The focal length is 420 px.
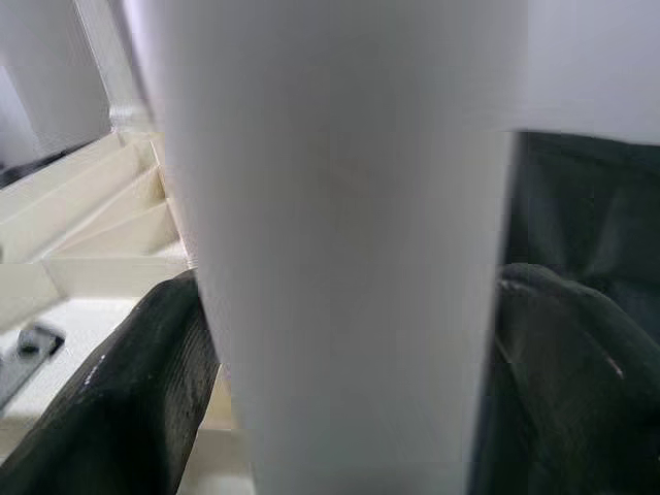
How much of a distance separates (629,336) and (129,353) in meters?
0.074

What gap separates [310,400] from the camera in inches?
2.41

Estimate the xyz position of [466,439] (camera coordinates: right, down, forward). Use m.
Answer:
(0.023, 0.033, 0.069)

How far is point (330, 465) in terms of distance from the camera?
0.065 metres

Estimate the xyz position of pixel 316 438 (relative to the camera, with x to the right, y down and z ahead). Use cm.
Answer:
(-0.2, 3.0, 6.4)

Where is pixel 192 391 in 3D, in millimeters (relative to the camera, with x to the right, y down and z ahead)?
(-22, 24, 66)

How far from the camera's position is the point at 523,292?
0.076 metres

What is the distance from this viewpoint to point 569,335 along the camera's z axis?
0.218ft

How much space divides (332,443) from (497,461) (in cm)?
3.3

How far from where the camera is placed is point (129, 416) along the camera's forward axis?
0.057 m

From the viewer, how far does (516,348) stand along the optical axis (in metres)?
0.077

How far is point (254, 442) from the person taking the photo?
68 mm

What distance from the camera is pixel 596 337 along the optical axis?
6.3 cm

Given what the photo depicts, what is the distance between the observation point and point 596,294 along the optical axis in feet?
0.233
